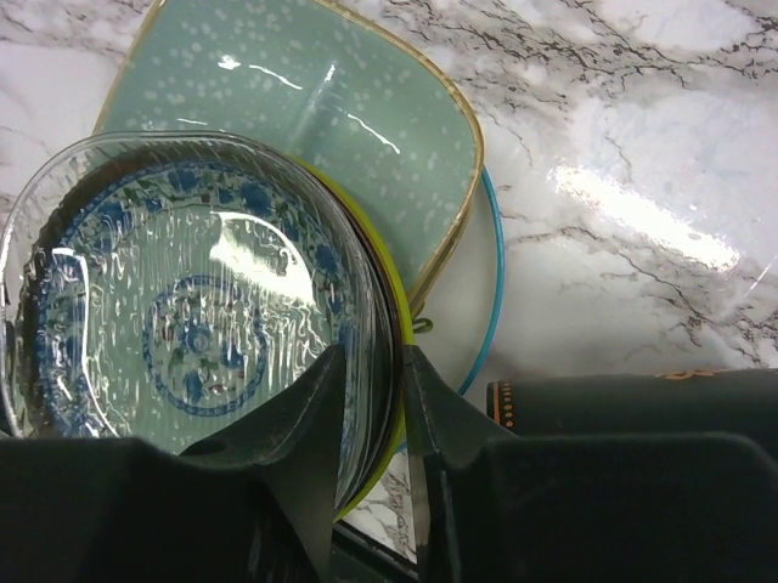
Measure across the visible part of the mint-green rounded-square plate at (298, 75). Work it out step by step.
Real size ≈ 13.4 cm
Edge pixels: (143, 24), (468, 210)
Apparent size = √((468 - 143)² + (210 - 24)²) = 374 px
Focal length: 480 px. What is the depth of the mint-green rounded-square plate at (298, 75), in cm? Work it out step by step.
Depth = focal length · real size / apparent size = 480 · 13.4 / 374 = 17.2 cm
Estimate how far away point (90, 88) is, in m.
0.247
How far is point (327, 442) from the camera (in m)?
0.106
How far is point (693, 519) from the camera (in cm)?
3.0
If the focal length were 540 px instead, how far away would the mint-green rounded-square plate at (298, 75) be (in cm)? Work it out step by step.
Depth = focal length · real size / apparent size = 540 · 13.4 / 374 = 19.3 cm
